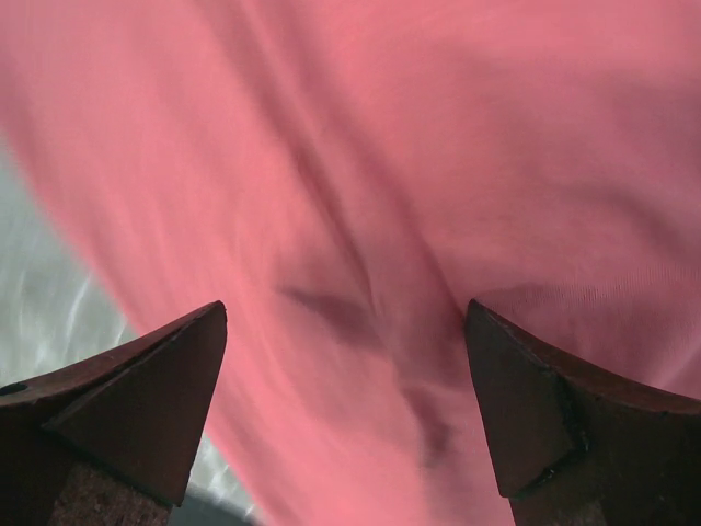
Input: How far away along the pointing direction is the cloth at [344, 169] from the gripper fingertips, in m? Number only.
Output: 0.036
